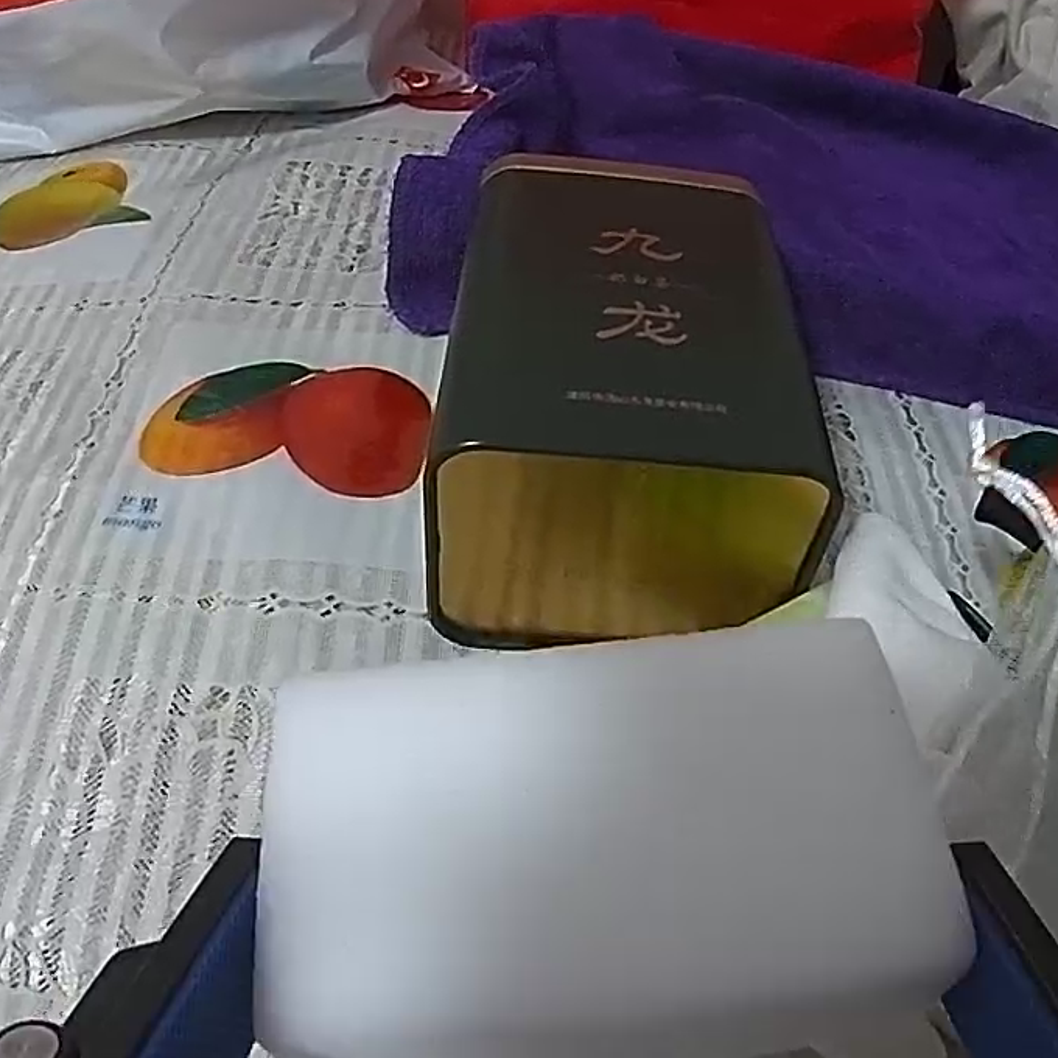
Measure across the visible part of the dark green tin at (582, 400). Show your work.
Actual size ≈ 7.7 cm
Edge pixels: (434, 407), (817, 391)
Size in the image = √((817 − 434)² + (407 − 391)²) = 383 px
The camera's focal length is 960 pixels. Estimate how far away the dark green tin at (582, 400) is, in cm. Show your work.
Distance from the camera = focal length × actual size ÷ size in the image = 960 × 7.7 ÷ 383 = 19.3 cm
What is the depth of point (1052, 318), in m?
0.275
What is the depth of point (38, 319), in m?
0.271
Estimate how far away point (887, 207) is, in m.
0.375
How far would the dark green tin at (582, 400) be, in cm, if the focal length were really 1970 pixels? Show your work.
Distance from the camera = focal length × actual size ÷ size in the image = 1970 × 7.7 ÷ 383 = 39.6 cm
